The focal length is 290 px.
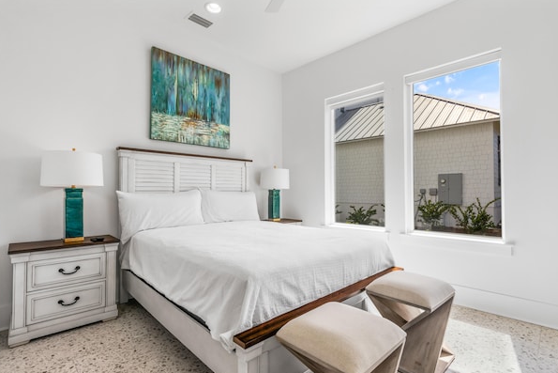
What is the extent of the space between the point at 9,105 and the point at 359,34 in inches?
138

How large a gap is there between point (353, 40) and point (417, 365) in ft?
11.3

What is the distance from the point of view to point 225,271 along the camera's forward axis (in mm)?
1497

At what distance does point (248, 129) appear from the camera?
4.17 metres

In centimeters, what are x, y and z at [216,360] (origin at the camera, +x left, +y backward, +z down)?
(33, -152, 91)

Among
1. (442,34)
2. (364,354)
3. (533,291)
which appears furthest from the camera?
(442,34)

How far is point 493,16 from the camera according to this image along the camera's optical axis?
8.52 feet

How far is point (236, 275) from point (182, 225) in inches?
65.6

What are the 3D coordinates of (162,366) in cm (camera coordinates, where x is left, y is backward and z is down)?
(72, -182, 112)

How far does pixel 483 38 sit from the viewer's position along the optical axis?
105 inches

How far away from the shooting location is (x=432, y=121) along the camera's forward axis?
3166mm

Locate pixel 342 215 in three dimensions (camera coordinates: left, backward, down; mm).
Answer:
(-893, -4014, 406)

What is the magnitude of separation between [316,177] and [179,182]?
1.85 m

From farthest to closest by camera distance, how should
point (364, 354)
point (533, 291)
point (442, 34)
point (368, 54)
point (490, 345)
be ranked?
point (368, 54), point (442, 34), point (533, 291), point (490, 345), point (364, 354)

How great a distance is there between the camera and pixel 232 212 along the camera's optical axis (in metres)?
3.41

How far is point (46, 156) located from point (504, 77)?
12.8 feet

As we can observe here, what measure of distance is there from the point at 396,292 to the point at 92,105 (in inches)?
120

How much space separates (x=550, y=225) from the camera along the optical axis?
230cm

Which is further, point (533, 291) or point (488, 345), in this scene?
point (533, 291)

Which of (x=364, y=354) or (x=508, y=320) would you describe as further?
(x=508, y=320)

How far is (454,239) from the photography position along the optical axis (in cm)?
284

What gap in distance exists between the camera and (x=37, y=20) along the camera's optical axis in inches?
101

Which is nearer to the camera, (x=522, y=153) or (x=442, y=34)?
(x=522, y=153)
